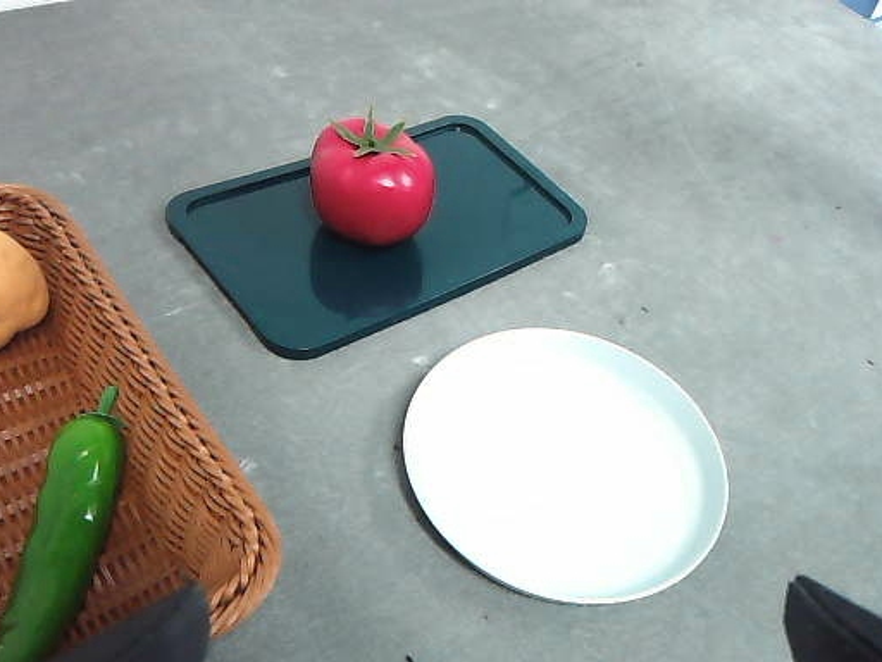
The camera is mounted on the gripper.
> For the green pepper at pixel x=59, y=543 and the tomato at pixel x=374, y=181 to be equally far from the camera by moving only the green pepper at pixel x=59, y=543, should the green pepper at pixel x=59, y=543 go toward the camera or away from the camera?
Away from the camera.
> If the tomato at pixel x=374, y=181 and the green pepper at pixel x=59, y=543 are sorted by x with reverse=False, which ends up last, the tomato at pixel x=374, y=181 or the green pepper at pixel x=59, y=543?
The tomato.
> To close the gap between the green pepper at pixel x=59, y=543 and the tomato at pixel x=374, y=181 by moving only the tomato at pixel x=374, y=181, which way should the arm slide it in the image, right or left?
Left.
